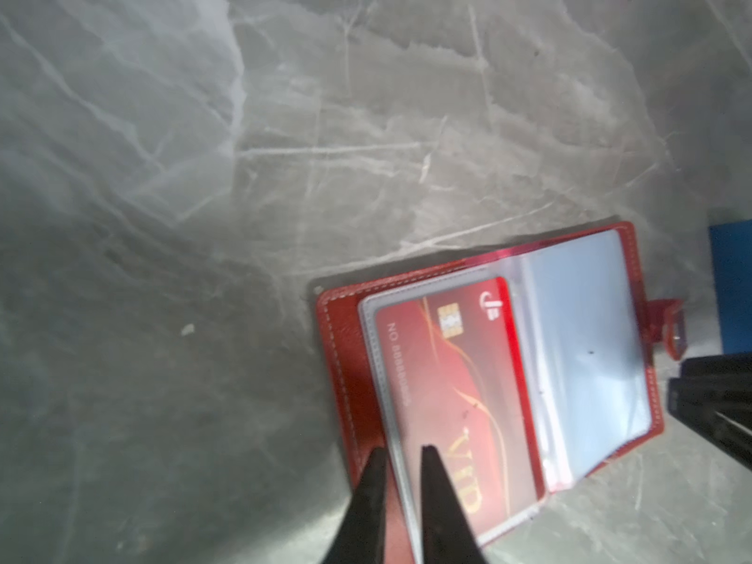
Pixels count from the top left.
Should you shift left or right to be lined up with the red card seen at (451, 390)?
right
Should you shift left or right to be lined up with the card holder seen at (345, 351)?
left
Should you shift left or right to be lined up with the blue tray seen at (740, 292)?
right
how far forward along the approach axis is the card holder seen at (345, 351) relative to the finger tips
The card holder seen at (345, 351) is 1.0 inches ahead.
Camera-to-red card seen at (451, 390) range?
Approximately 4.6 inches.
Need depth of the blue tray seen at (740, 292) from the camera.
Close to 7.3 inches.
